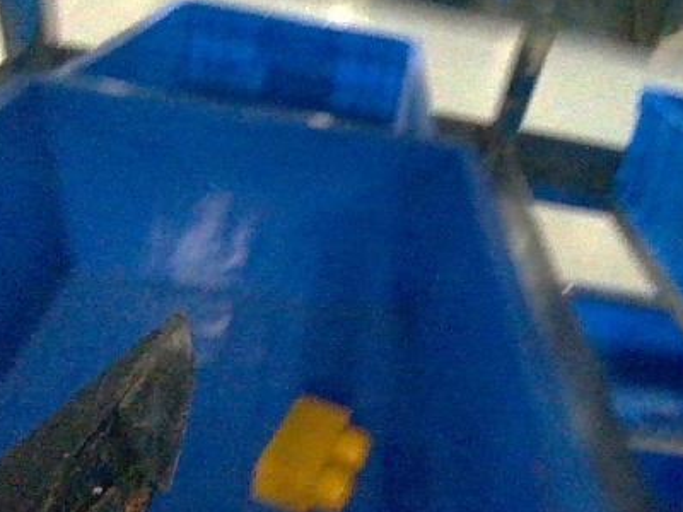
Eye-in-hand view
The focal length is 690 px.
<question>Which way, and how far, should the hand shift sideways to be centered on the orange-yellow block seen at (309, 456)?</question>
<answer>In the left-right direction, the orange-yellow block seen at (309, 456) is displaced from the claw by 71 millimetres left.</answer>
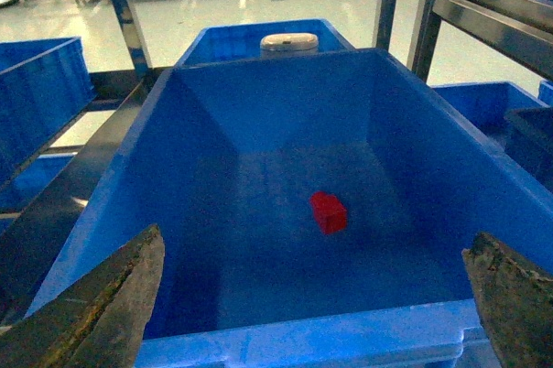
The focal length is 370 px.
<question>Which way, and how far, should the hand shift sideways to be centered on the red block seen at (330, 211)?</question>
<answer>In the left-right direction, the red block seen at (330, 211) is displaced from the claw by 48 millimetres right.</answer>
